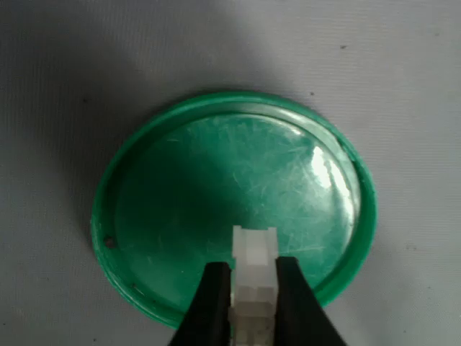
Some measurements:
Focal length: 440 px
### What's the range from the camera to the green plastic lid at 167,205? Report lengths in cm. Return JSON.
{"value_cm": 13.1}

